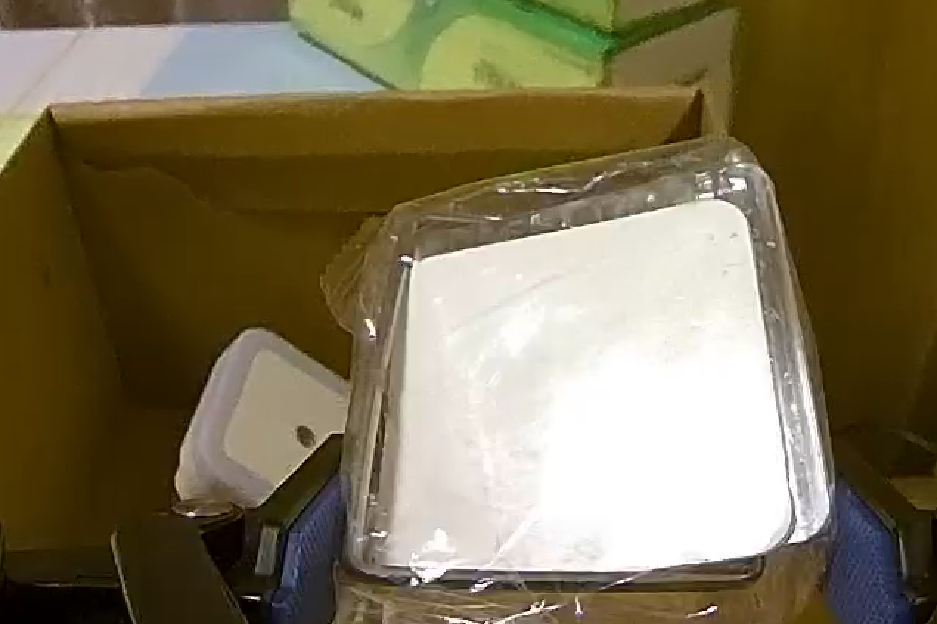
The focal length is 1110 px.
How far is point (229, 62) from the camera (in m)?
0.618
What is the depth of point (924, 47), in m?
0.696
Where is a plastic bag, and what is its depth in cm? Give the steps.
Location: (590, 468)
Edges: (350, 420), (822, 417)
Apparent span = √((822 − 350)² + (420 − 417)²) = 472 px
Physical span ≈ 5.8 cm
Distance from the camera = focal length × physical span ÷ apparent span = 1110 × 5.8 ÷ 472 = 13.6 cm
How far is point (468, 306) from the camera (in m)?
0.144
